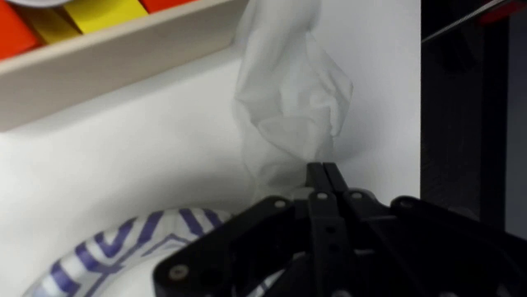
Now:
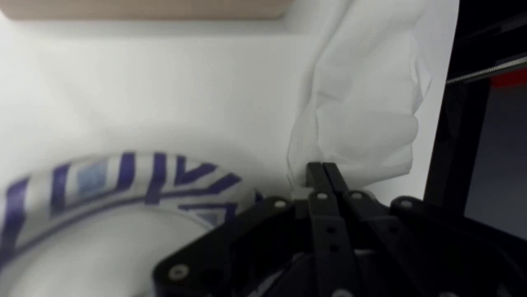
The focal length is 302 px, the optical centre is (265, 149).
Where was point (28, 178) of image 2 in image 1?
[59, 260]
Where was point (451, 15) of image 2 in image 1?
out of view
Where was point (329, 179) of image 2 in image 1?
on the gripper
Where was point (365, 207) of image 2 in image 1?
on the gripper
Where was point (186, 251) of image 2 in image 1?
on the gripper
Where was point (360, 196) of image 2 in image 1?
on the gripper
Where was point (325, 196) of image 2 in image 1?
on the gripper
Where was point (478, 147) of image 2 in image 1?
[510, 64]
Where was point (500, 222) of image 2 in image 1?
out of view
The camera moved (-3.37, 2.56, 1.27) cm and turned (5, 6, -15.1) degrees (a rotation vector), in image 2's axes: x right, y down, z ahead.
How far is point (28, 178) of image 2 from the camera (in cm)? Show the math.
Match in image 1: (59, 260)
Lens distortion: small
With the camera's turn undone = (59, 260) rotated by (-5, -6, 15.1) degrees = (-27, 232)
Parallax in x = -27 − 28 = -55 px
Pixels from centre = -27 − 265 = -292 px
Depth = (focal length × move right − pixels from centre × move ahead) / parallax = (302 × (-3.37) − (-292) × 1.27) / (-55) = (-1017.74 − (-370.84)) / (-55) = -646.9 / (-55) = 11.8 cm
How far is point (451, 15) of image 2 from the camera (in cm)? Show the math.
Match in image 1: out of view, so can't triangulate
Depth ≈ 25.1 cm
